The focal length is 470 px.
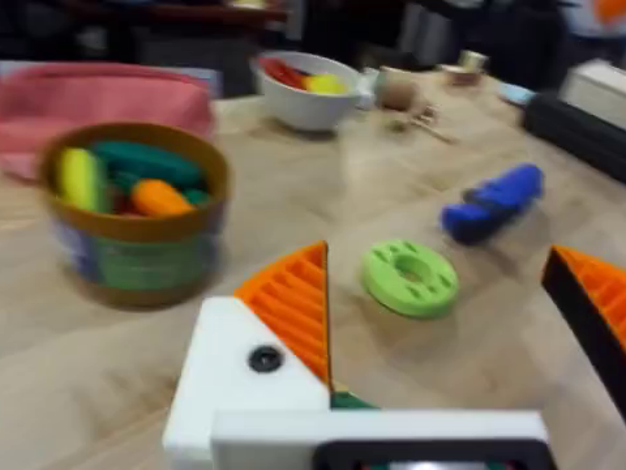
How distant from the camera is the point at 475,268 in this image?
1.653 feet

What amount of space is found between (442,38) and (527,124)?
6.701 ft

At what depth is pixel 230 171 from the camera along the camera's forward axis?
1.256ft

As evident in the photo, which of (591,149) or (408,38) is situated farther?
(408,38)

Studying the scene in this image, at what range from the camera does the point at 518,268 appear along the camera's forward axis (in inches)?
20.45

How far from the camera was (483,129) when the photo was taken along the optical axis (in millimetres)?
824

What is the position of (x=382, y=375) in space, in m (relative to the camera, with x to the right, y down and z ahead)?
(0.055, 0.110, 0.371)

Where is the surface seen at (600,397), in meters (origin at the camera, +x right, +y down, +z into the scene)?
(0.245, 0.138, 0.397)

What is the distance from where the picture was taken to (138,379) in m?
0.33

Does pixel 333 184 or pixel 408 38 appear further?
pixel 408 38

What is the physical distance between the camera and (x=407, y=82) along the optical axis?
0.77 meters

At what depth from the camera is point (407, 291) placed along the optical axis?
42.2cm

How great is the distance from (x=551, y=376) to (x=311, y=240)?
251 mm

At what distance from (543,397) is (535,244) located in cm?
22.7

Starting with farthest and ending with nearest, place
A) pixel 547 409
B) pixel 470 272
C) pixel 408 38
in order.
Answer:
pixel 408 38
pixel 470 272
pixel 547 409

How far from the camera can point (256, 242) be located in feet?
1.53

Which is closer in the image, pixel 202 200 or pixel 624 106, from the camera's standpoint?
pixel 202 200

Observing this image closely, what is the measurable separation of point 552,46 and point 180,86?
151.3 cm

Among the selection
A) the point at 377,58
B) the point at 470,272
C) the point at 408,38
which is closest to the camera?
the point at 470,272

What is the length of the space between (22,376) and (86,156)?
0.16 m

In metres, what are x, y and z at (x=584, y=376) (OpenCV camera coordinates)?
(0.240, 0.125, 0.412)

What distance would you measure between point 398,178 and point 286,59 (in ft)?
0.83

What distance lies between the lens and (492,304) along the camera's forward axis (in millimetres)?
462
